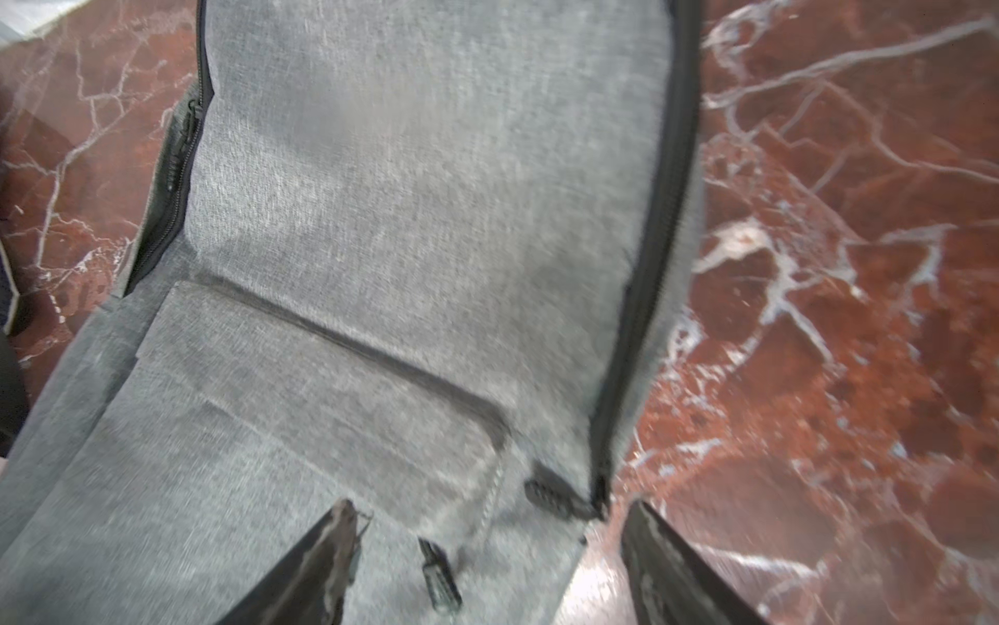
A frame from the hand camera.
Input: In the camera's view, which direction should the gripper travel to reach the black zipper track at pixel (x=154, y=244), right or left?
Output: left
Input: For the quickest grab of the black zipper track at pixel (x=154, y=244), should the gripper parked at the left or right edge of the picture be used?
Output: left
